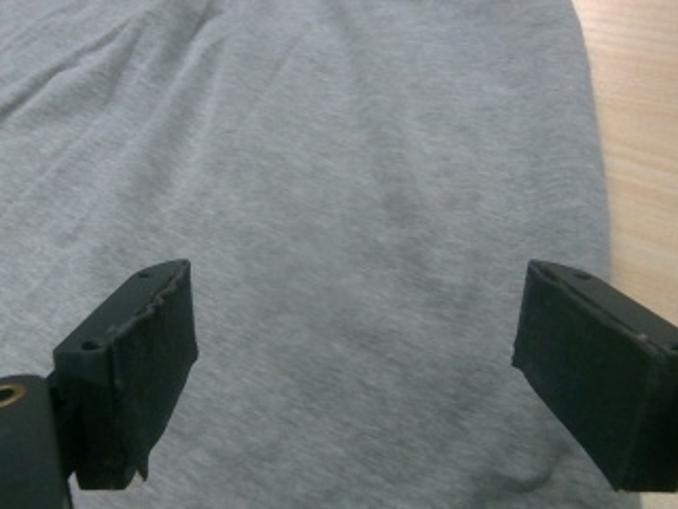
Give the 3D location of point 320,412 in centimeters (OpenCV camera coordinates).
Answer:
(-0.5, 4.4, 12.8)

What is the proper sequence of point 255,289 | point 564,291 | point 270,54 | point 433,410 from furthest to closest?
point 270,54 > point 255,289 > point 433,410 > point 564,291

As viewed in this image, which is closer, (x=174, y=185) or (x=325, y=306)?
(x=325, y=306)

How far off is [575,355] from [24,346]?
15.9 cm

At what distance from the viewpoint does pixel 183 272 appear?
0.090 metres

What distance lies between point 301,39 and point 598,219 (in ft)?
0.506

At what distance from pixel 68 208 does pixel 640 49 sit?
243mm

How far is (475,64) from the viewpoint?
20.1cm

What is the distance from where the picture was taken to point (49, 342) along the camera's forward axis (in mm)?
146

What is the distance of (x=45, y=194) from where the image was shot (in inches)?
7.19

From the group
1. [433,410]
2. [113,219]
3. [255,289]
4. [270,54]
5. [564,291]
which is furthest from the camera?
[270,54]

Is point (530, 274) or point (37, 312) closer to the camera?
point (530, 274)

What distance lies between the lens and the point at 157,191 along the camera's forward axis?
0.176m

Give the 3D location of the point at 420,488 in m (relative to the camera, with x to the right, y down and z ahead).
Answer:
(0.020, 0.059, 0.116)

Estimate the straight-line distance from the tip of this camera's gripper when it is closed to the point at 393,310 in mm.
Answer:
34

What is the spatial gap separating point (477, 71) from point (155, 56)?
0.154 metres

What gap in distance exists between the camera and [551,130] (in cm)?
17.5

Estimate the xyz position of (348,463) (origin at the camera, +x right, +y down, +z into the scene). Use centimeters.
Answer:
(0.2, 5.5, 12.1)

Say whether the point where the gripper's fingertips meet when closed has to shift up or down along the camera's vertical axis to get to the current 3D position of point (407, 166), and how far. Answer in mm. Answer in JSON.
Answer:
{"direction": "up", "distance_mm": 39}

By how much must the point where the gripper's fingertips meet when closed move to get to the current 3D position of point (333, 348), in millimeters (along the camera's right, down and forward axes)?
(-4, 22, 25)

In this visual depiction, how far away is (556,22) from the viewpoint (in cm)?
21.2

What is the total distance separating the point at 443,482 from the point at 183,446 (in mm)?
70

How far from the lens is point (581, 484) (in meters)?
0.111

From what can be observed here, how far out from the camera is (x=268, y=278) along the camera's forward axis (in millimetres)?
152

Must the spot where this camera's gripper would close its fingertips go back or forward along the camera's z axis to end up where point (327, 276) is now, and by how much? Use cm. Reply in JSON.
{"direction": "forward", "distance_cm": 3.8}

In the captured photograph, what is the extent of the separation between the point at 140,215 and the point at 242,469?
0.331 feet

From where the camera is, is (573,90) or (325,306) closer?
(325,306)
